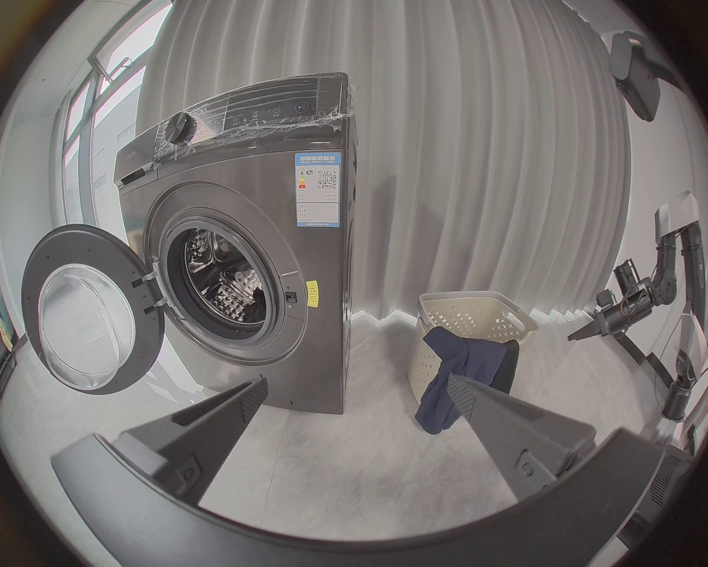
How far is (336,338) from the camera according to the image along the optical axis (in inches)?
15.49

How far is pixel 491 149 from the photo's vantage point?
1.993ft

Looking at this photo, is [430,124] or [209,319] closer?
[209,319]

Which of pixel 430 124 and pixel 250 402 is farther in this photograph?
pixel 430 124

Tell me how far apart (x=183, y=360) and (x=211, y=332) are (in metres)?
0.270

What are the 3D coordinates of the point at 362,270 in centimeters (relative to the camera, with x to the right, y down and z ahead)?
(4.6, -6.4, 96.6)

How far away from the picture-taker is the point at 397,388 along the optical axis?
0.674 meters

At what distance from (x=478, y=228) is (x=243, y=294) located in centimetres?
105.7

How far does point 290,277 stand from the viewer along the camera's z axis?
1.114 ft

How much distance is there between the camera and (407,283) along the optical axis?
3.345ft

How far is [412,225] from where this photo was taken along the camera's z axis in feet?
2.877

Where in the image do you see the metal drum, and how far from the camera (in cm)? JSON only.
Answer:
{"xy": [220, 276], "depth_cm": 67.0}

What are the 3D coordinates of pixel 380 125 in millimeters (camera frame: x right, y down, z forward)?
(111, -654, 650)

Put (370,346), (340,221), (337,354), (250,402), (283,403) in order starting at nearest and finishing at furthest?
1. (250,402)
2. (340,221)
3. (337,354)
4. (283,403)
5. (370,346)

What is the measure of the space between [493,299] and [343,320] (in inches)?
24.64

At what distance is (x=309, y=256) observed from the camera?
12.29 inches

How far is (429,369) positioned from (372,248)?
1.923ft

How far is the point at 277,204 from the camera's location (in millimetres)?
274
